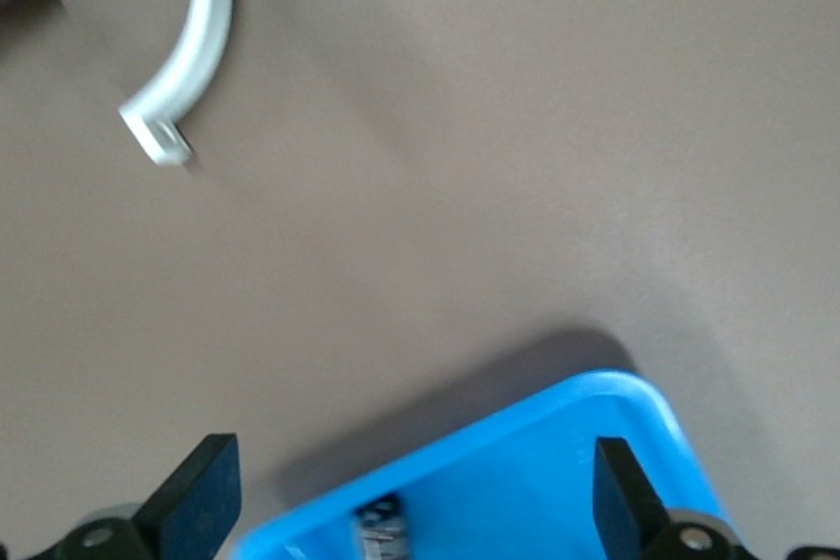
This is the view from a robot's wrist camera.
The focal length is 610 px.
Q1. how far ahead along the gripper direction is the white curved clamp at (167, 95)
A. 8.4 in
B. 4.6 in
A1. B.

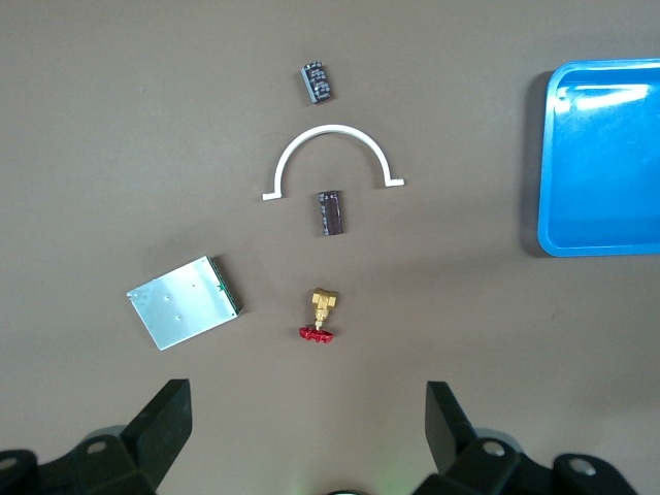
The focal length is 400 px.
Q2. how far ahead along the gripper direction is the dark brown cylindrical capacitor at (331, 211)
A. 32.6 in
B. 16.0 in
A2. B.

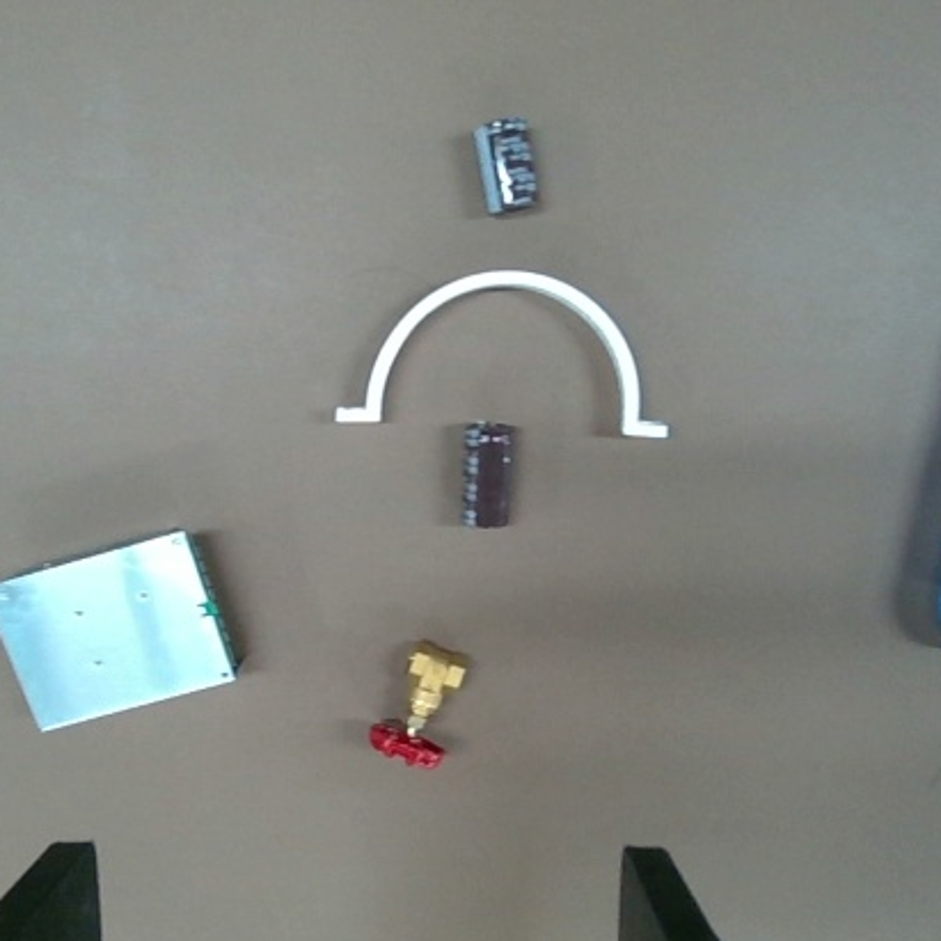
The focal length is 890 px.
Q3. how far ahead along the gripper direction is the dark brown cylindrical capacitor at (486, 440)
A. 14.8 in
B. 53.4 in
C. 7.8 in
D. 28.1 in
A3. A.

